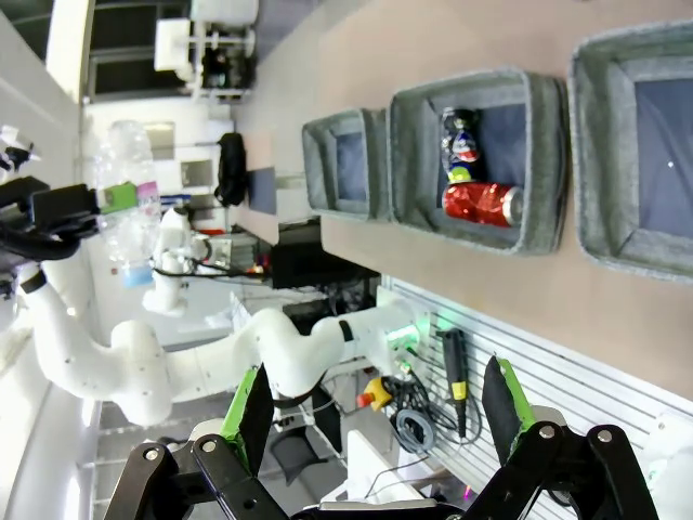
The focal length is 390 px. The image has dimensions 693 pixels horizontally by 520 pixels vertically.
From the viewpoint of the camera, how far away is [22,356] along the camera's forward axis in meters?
2.211

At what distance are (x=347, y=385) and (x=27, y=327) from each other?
260.0cm

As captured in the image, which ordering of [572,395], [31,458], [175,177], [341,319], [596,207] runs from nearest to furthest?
1. [596,207]
2. [572,395]
3. [341,319]
4. [31,458]
5. [175,177]

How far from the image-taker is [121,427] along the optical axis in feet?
11.771

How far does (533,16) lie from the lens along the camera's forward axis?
1.339 feet

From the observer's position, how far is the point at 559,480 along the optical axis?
0.304 feet

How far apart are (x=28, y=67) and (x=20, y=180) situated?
3.921 metres

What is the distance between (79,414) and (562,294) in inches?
171.26

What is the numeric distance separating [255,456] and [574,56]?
0.409m

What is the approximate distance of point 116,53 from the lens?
185.26 inches

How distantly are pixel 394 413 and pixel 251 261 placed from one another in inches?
56.54

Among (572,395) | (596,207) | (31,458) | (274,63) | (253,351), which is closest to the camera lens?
(596,207)

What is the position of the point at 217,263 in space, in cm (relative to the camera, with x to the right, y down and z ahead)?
(-73.1, -3.2, 221.5)

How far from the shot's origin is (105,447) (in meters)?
3.165

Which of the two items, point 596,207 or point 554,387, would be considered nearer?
point 596,207

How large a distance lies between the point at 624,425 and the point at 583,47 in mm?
554

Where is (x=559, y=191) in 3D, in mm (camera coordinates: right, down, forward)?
(253, -92, 416)

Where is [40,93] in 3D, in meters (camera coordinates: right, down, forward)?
(-3.199, -1.850, 2.998)

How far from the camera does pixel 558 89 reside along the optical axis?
38.9 centimetres

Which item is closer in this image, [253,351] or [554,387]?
[554,387]

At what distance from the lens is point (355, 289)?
269.4 cm

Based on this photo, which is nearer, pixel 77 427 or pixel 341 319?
pixel 341 319

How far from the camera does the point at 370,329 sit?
0.948 metres
